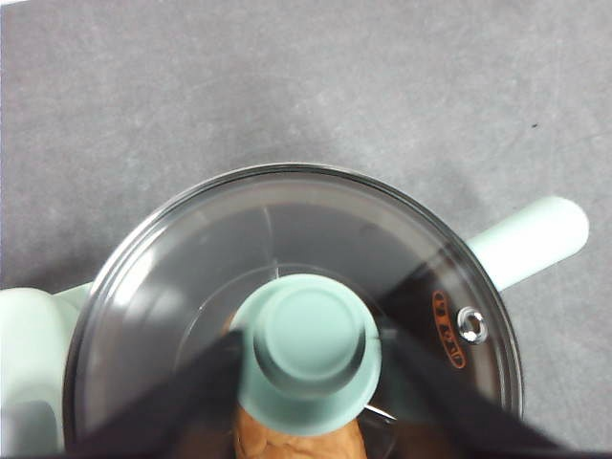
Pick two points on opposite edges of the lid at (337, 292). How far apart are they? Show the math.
Physical size ~ 15.0 cm
Edges: (84, 309), (489, 282)
Size in pixels = sqrt((489 - 84)**2 + (309 - 282)**2) = 406 px
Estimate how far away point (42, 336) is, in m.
0.21
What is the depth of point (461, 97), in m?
0.40
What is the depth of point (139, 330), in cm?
16.6
